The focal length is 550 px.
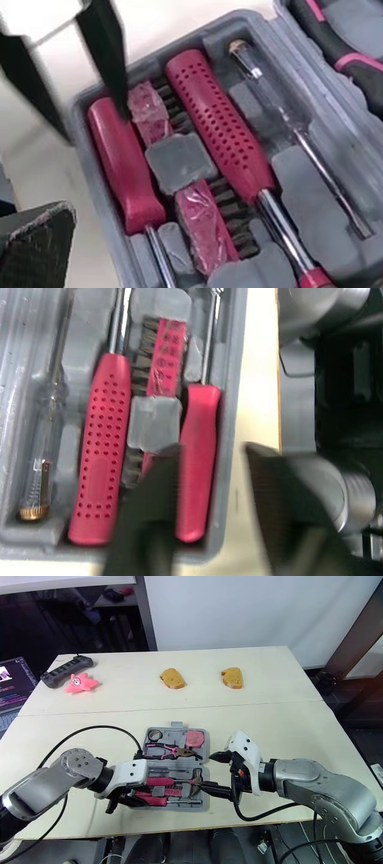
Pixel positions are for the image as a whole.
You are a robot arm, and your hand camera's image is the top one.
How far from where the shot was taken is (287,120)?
0.866 feet

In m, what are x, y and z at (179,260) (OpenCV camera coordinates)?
(-0.005, 0.051, 0.239)

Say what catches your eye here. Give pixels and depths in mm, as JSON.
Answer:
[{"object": "smooth red-handled screwdriver", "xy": [119, 174], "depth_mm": 271}]

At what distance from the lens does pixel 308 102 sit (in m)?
0.260

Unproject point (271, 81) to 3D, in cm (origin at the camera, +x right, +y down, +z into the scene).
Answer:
(4.0, -3.2, 28.2)

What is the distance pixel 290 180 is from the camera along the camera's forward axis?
245 millimetres

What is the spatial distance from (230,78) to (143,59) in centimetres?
5.0

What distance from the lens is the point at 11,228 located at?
3.11 inches

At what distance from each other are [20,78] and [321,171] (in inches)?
5.57

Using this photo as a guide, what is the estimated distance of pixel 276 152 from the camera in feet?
0.860

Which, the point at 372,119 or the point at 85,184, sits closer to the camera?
the point at 372,119

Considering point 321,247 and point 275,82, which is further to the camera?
point 275,82

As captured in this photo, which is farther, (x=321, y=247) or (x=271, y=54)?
(x=271, y=54)

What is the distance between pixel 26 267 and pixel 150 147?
0.666 ft

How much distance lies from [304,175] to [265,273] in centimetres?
4.8

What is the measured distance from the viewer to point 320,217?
9.05 inches

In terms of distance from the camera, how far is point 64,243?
9.7cm

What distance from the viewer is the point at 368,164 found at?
0.764 ft
